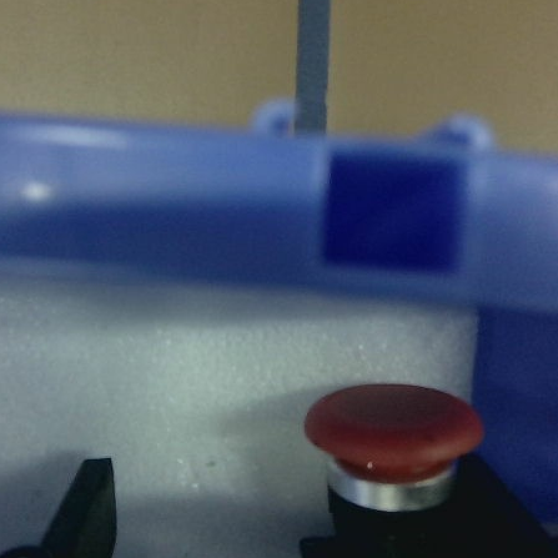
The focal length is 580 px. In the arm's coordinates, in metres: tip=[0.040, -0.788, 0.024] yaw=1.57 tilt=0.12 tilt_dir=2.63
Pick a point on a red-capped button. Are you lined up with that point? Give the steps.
Red-capped button: pixel (390, 432)
Going straight down, the gripper lands at: (275, 473)
Offset right in the image ≈ 0.018 m
Offset up in the image ≈ 0.023 m
Image right, in the arm's axes = (cos(yaw), sin(yaw)) = (cos(1.57), sin(1.57)) = (0.001, 1.000)
Image up, in the arm's axes = (-sin(yaw), cos(yaw)) = (-1.000, 0.001)
Move = offset right × image right + offset up × image up = 0.018 × (0.001, 1.000) + 0.023 × (-1.000, 0.001) = (-0.023, 0.018) m
Target = tip + move = (0.040, -0.788) + (-0.023, 0.018) = (0.017, -0.770) m
Distance to move = √((-0.023)² + 0.018²) = 0.029 m
Lined up (within 0.02 m)? 0.029 ≥ 0.02, so no
